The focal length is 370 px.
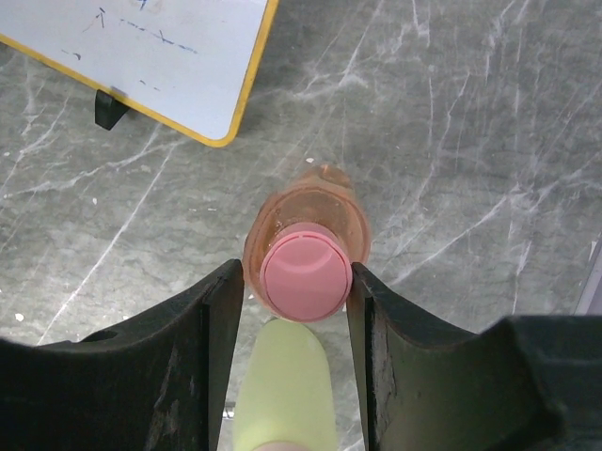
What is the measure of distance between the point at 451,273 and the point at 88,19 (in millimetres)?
345

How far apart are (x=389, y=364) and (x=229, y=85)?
23.0 cm

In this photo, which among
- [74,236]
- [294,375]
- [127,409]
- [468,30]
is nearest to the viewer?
[127,409]

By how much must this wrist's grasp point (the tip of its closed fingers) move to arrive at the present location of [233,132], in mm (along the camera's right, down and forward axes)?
(-53, -85, 131)

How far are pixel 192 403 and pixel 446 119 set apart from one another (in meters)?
0.302

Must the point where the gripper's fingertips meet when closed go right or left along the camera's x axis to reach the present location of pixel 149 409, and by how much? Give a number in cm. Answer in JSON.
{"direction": "left", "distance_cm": 2.3}

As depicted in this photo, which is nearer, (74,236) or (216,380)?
(216,380)

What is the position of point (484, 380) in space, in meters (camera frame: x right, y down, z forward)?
(0.023, 0.020, 0.047)

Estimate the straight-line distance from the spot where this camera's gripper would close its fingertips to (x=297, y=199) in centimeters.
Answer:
3.0

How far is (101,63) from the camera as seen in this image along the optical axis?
272mm

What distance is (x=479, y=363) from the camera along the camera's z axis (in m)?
0.046

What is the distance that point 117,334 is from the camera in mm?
73

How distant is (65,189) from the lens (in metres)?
0.320

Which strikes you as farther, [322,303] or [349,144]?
[349,144]

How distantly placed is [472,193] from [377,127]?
100mm

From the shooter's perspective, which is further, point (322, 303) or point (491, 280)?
point (491, 280)

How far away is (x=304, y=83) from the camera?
30.9cm

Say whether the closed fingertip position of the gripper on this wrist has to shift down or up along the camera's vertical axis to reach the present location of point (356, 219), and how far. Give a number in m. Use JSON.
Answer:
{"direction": "up", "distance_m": 0.018}

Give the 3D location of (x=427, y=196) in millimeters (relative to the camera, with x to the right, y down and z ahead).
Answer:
(103, -23, 320)

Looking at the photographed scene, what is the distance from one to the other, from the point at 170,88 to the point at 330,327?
23.7cm

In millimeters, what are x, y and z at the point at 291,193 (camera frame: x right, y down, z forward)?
(-8, -13, 166)

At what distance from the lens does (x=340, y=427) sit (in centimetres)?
34.7

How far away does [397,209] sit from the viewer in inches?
12.65

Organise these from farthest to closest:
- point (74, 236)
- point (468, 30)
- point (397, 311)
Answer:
point (74, 236)
point (468, 30)
point (397, 311)

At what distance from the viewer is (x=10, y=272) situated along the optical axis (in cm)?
33.0

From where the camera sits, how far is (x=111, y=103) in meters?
0.276

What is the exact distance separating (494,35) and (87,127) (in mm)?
352
